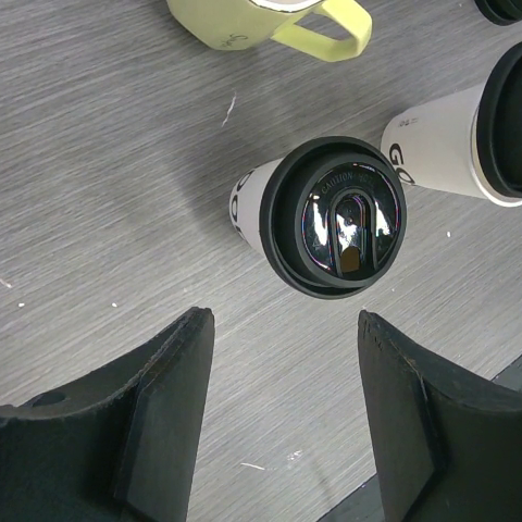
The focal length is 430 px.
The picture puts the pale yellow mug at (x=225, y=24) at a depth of 22 centimetres.
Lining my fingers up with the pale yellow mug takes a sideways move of 3 centimetres left.
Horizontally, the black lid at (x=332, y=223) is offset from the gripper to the right.
